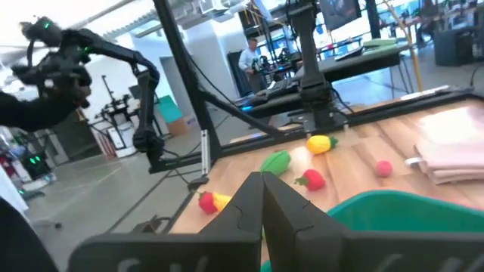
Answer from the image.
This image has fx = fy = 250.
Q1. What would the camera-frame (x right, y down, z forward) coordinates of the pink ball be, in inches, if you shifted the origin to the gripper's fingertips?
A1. (9.7, 1.3, 12.8)

